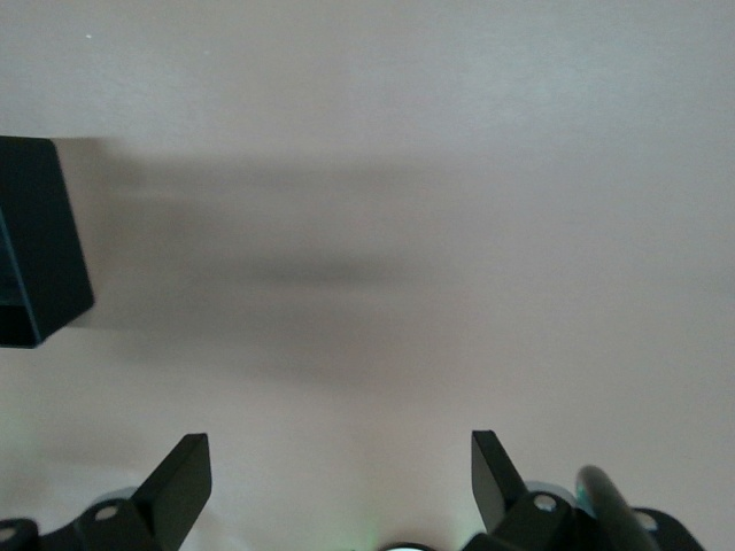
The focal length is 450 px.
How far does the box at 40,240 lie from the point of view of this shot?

50.9 cm

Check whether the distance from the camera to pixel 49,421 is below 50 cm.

no

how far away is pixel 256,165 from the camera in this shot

51.3 cm

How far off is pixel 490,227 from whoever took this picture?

49.1 cm

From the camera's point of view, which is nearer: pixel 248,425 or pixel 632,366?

pixel 632,366

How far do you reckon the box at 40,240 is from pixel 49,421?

36.7 cm

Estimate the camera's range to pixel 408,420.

59.3 cm

